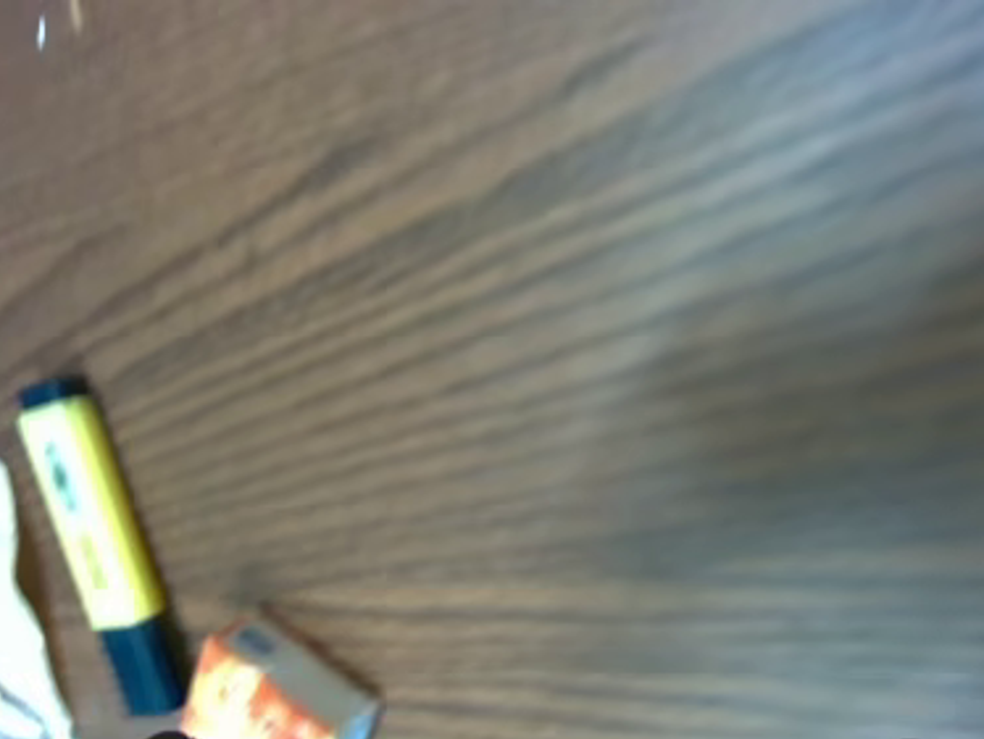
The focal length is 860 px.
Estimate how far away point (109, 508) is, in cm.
27.2
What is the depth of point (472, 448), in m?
0.22
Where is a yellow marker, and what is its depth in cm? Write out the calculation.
Position in the image: (61, 424)
Edge pixels: (45, 383), (162, 710)
Span in the image = √((162 - 45)² + (710 - 383)²) = 347 px
Physical span ≈ 11.2 cm
Distance from the camera = focal length · physical span / span in the image = 860 · 11.2 / 347 = 27.8 cm
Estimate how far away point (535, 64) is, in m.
0.19
